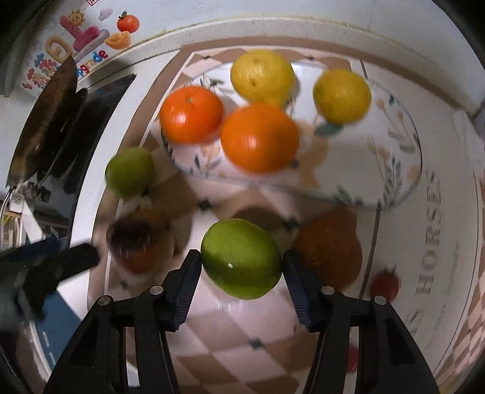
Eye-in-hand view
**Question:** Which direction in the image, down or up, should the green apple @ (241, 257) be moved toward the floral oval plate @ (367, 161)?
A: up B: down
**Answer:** A

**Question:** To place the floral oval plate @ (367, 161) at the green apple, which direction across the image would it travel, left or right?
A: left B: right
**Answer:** A

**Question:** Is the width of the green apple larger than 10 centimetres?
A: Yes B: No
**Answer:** B

